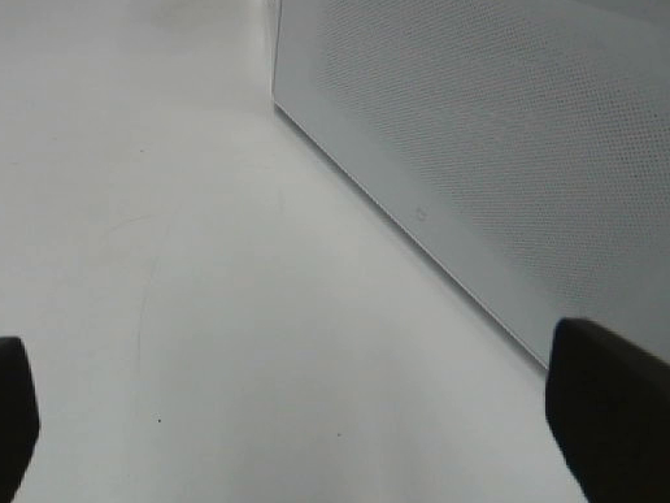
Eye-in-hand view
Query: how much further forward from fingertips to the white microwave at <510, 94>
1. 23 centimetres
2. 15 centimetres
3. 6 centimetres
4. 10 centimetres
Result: 1
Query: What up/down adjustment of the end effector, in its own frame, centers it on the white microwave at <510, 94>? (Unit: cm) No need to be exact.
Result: up 2 centimetres
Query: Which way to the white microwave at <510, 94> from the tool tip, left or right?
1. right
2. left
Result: 1
